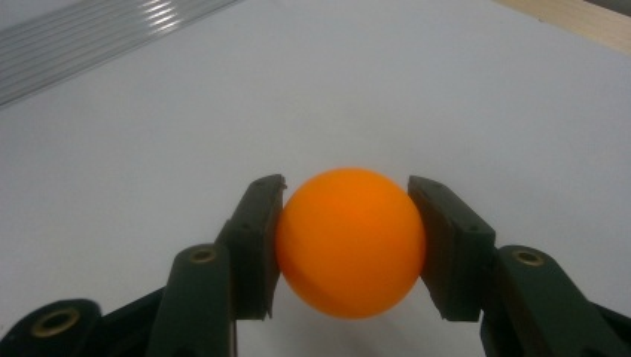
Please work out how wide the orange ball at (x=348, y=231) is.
~36 millimeters.
